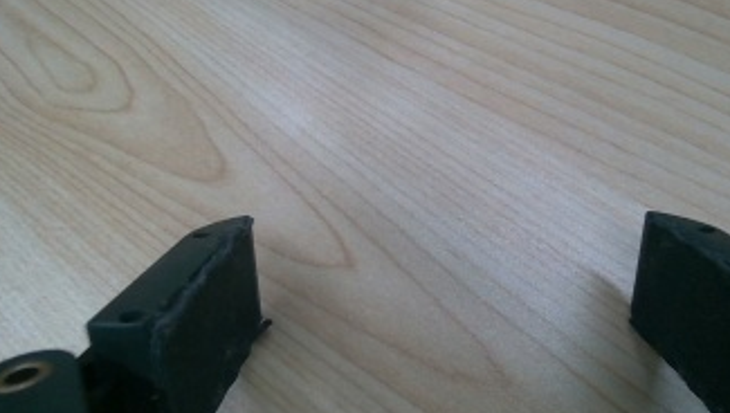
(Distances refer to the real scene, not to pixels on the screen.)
Input: Any idea how far point (x=245, y=162) is from point (x=257, y=171)? Tell me briefly.
Output: About 0.004 m.
Input: Could you estimate how far point (x=623, y=90) is from the camera? Answer in a sentence.
Output: I'd estimate 0.128 m.
Input: So how far is point (x=59, y=288) from point (x=623, y=90)? Tell me briefly.
Output: Straight line: 0.147 m.
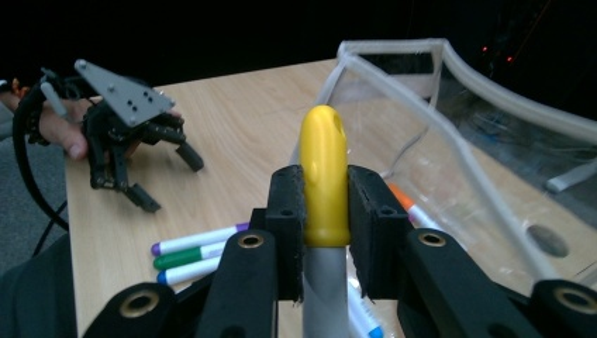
Input: Any idea how far point (x=133, y=200) is from the yellow-capped marker at (x=324, y=169)? Tell me briefly.
Output: About 0.310 m.
Input: Could you estimate how far point (x=89, y=138) is from the camera? Answer in a sentence.
Output: I'd estimate 0.322 m.
Input: So how far is point (x=489, y=258) from point (x=176, y=240)? Tell me briefly.
Output: Straight line: 0.362 m.
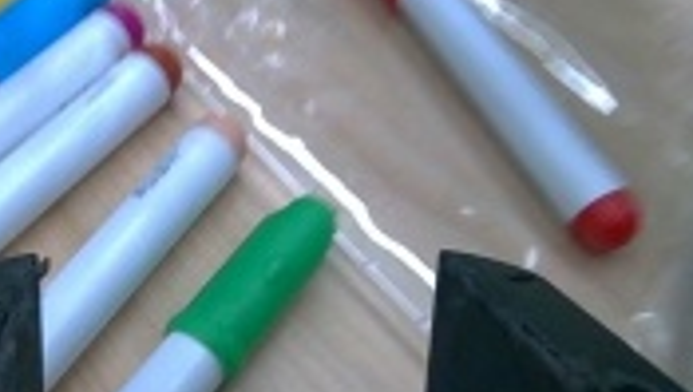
Input: Any idea how far point (x=346, y=354) is from point (x=536, y=298)? Tell me briefly.
Output: About 0.098 m.
Input: Could you estimate how far the red marker at (x=477, y=61) is from the camera? Answer in a sentence.
Output: I'd estimate 0.233 m.
Input: So how far is the red marker at (x=477, y=61) from point (x=437, y=49)? Tell me briefly.
Output: Straight line: 0.013 m.
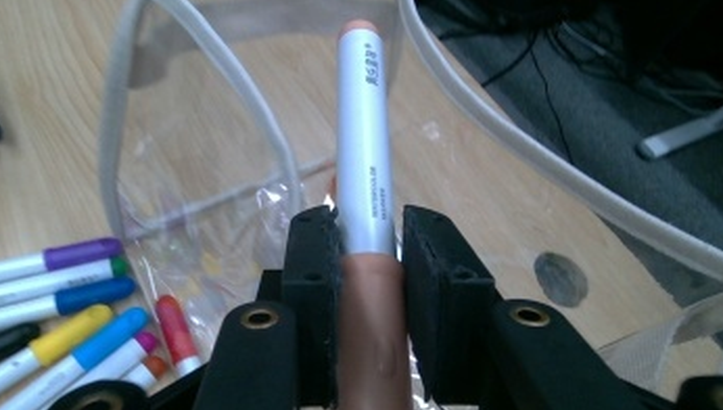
Input: Any idea how far point (x=655, y=88) is from the marker at (x=366, y=157)? Tell me briefly.
Output: About 1.968 m.
Input: Could you estimate how far the marker at (x=366, y=157) is from the camera? Answer in a sentence.
Output: I'd estimate 0.120 m.
Input: So how far is point (x=467, y=224) from point (x=471, y=170)? Tell me briefly.
Output: Straight line: 0.062 m.
